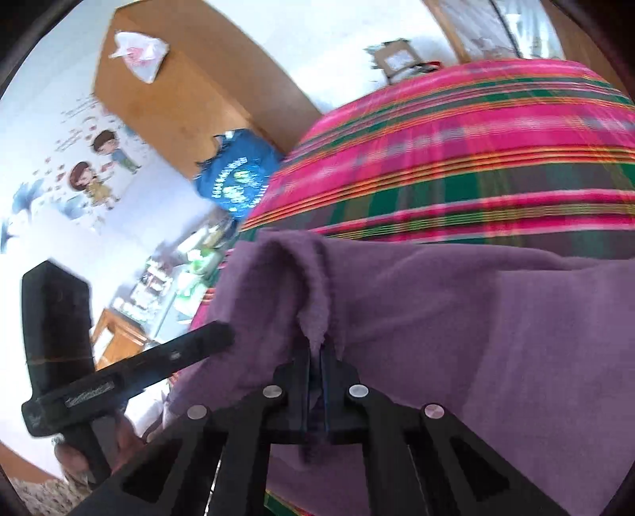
Between point (312, 97) and the wooden wardrobe at (190, 95), how far is it in inches? Number only. -> 30.1
How much farther from the viewer is the wooden wardrobe at (190, 95) than point (428, 365) in inches? Number only. -> 28.0
Any idea how far point (120, 316) is from point (266, 207) in inches? Number only. -> 49.1
Calculate the distance from point (235, 170) to point (472, 190). (in inches) Number only. -> 29.6
how far between point (428, 365) and point (411, 239)
(in inches) Number only. -> 4.0
Given point (312, 97) and point (472, 190), return the one closer to the camera. -> point (472, 190)
